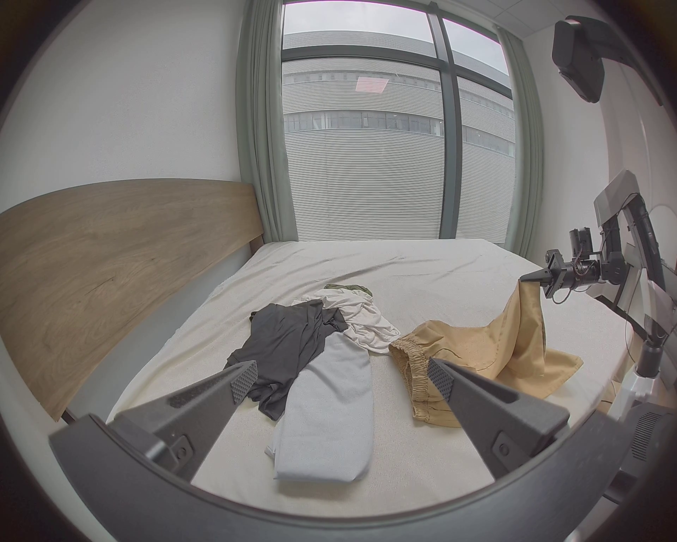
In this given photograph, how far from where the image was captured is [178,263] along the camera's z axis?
524 mm

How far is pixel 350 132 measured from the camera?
4.096 ft

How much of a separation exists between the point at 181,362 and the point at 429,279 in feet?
2.994

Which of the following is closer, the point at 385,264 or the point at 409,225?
the point at 385,264

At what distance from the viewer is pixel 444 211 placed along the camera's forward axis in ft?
4.914

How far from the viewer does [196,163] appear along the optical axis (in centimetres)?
67.7

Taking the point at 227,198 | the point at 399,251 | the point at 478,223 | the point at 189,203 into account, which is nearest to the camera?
the point at 189,203

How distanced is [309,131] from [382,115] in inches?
24.06

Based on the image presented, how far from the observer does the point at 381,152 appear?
4.320 ft

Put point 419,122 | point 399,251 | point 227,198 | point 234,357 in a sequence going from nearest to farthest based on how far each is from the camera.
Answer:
point 234,357 → point 227,198 → point 399,251 → point 419,122

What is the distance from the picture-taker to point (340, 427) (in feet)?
0.803

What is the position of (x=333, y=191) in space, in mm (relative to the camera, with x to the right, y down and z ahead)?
(-32, -647, 1422)

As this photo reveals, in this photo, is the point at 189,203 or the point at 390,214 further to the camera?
the point at 390,214

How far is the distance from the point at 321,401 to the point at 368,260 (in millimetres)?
770

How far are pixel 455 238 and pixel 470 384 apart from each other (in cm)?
178.7

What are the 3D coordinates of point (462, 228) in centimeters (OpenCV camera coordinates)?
(117.6, -39.9, 150.1)

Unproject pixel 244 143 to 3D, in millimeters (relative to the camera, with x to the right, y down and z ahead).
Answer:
(-684, -934, 1086)

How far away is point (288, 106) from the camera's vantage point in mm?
1137

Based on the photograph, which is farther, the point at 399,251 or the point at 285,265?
the point at 399,251

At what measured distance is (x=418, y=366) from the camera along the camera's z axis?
0.297 meters

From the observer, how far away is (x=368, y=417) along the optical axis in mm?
267

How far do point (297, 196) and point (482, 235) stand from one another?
181.2 centimetres

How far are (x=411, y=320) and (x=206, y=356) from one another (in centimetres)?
58.3
